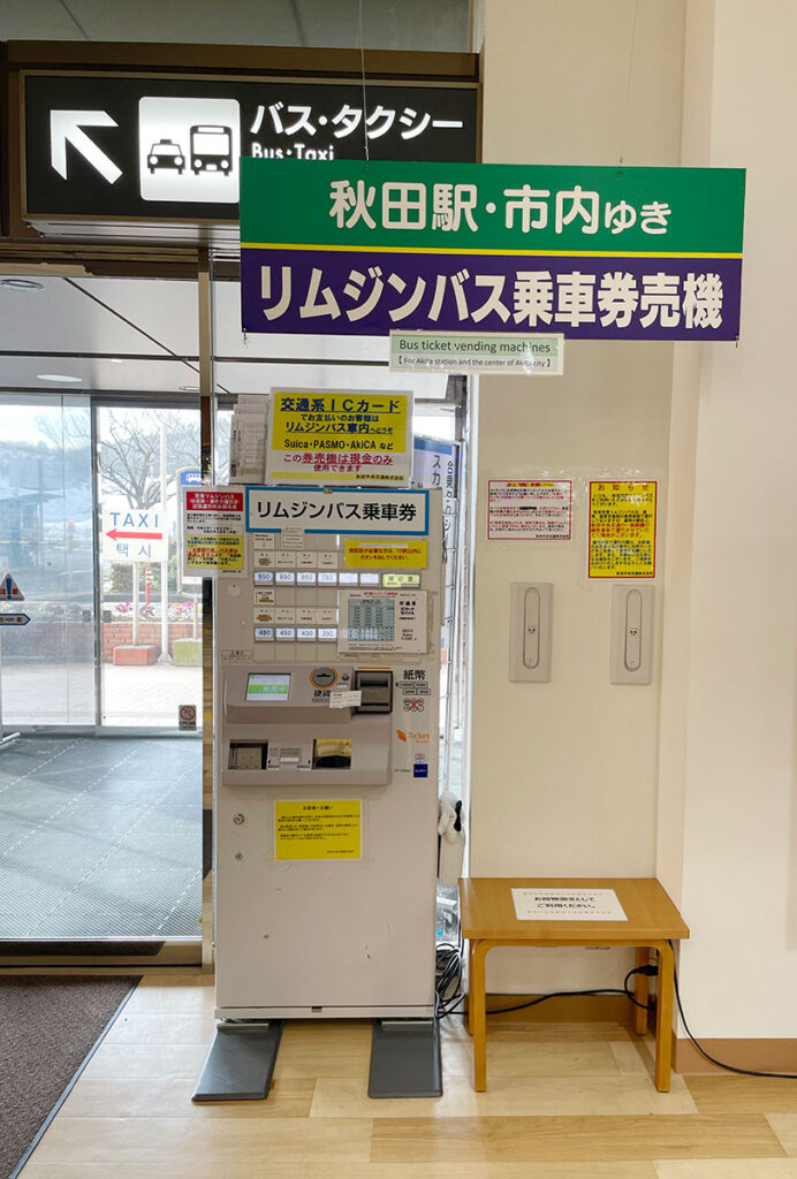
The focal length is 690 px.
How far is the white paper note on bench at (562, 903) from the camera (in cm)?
231.6
